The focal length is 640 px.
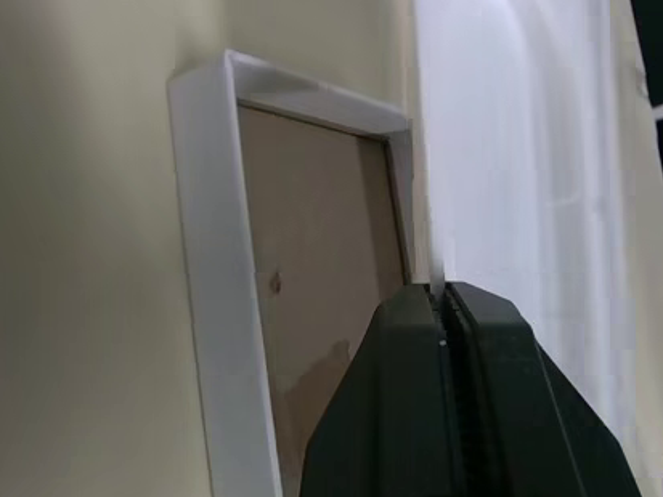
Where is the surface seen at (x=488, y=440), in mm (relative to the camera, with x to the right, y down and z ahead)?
(16, 19, 62)

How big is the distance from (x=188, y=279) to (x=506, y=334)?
0.282 feet

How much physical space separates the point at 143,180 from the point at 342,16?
0.330 feet

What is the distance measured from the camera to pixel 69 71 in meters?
0.129

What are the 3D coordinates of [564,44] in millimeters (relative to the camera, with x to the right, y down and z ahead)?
(69, -61, 182)

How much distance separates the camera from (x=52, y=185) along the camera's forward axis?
122mm

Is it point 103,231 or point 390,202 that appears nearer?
point 103,231

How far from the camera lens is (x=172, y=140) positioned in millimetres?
144

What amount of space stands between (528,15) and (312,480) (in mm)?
155

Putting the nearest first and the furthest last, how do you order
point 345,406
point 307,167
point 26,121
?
point 345,406 < point 26,121 < point 307,167

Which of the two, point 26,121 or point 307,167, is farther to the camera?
point 307,167

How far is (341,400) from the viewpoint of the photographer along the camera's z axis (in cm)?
6.8

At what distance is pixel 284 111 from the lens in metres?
0.176

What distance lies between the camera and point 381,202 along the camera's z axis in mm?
208

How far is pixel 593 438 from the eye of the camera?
0.064m

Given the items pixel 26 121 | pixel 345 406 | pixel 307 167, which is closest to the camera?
pixel 345 406

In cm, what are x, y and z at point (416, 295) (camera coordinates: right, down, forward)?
(1.2, 0.7, 9.1)

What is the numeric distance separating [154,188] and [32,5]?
0.041m

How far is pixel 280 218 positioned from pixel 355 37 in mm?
78

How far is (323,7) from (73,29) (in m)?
0.089

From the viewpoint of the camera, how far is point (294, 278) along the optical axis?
16.6 centimetres

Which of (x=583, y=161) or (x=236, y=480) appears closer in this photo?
(x=236, y=480)

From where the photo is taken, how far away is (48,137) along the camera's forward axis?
4.83 inches
